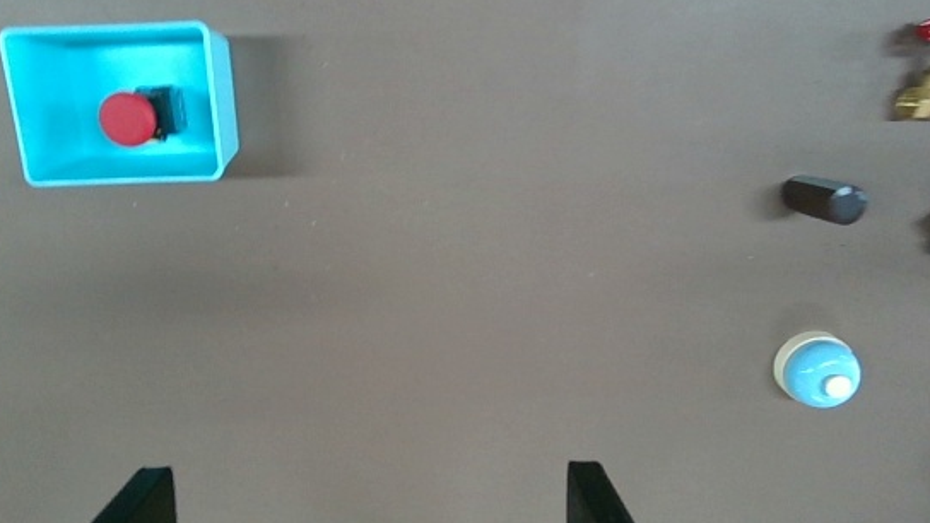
Query: fingertips to the red button near (129, 118) under 0.16 m? Answer yes or no.
Result: no
